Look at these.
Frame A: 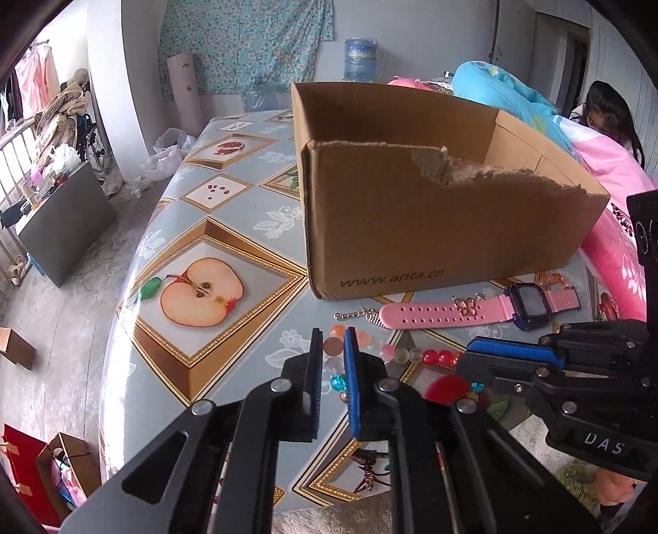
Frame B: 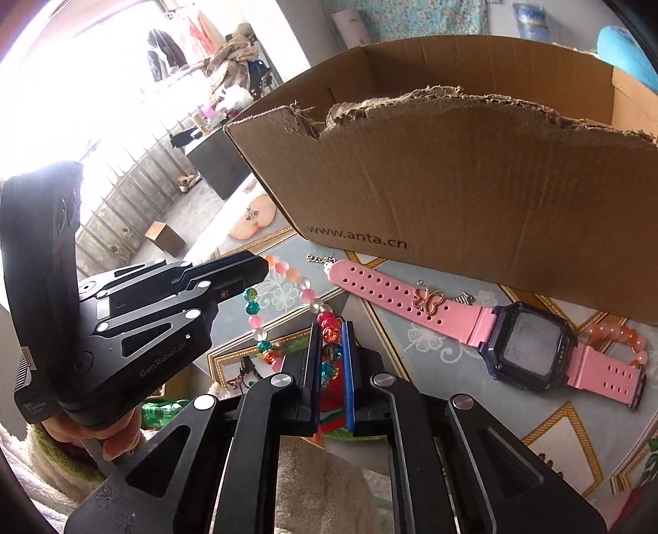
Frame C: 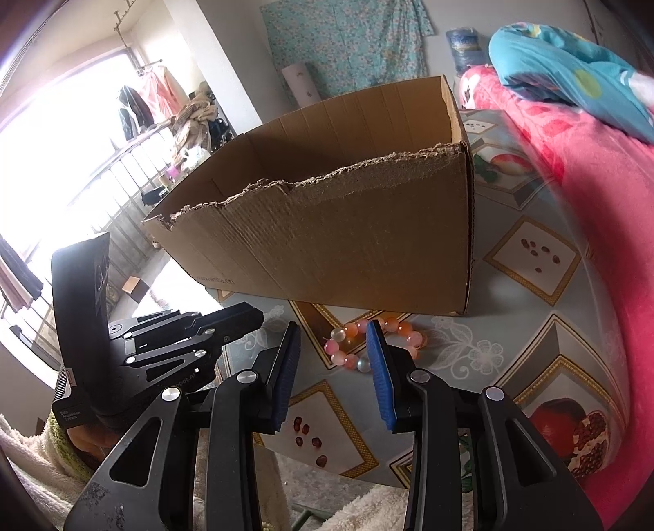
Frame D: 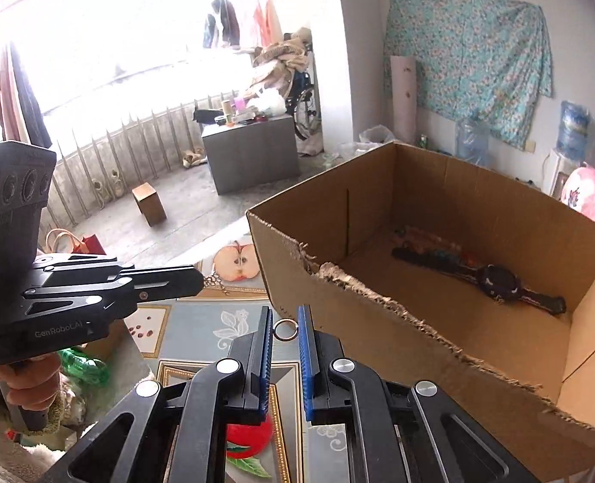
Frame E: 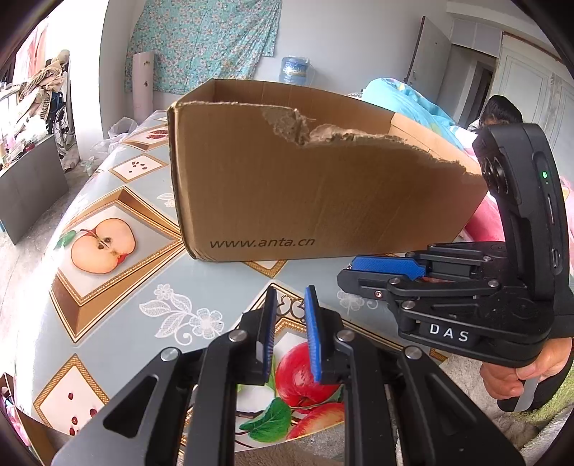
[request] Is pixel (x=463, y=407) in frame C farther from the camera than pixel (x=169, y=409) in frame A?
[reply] No.
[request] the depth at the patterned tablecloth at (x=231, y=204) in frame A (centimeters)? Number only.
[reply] 24.3
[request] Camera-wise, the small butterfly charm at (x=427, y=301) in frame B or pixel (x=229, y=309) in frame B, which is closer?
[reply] small butterfly charm at (x=427, y=301) in frame B
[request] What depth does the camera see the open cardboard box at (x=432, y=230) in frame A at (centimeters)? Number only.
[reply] 13.0
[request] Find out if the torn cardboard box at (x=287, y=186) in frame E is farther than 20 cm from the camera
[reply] No.
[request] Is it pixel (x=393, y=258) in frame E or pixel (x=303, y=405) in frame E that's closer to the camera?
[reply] pixel (x=303, y=405) in frame E
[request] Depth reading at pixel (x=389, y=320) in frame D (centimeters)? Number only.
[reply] 10.2
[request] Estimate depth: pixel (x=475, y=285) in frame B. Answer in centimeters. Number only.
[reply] 12.6
